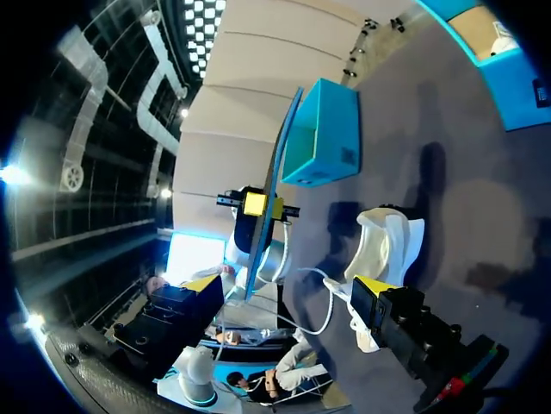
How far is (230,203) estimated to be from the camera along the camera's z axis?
0.920 feet

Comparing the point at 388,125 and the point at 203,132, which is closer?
the point at 388,125

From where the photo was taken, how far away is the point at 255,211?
0.696ft

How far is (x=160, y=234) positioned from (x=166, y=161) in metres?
2.640

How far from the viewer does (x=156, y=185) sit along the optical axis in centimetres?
517.0

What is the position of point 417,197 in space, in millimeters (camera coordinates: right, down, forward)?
(243, -27, 279)

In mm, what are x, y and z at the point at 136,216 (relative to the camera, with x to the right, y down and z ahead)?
(-4983, 157, 4425)

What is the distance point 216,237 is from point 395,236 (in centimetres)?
204.2

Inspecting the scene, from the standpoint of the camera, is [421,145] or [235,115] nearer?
[421,145]

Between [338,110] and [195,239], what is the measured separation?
188.8 centimetres

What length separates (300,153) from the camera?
81.0cm

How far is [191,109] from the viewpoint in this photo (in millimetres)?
1616

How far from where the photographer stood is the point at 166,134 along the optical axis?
16.034ft

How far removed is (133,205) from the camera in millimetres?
4217

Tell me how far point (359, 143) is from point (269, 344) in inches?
117.46

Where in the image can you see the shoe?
(386,251)

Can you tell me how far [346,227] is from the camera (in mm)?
509

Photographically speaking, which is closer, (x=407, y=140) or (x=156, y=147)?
(x=407, y=140)

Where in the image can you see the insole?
(275, 171)
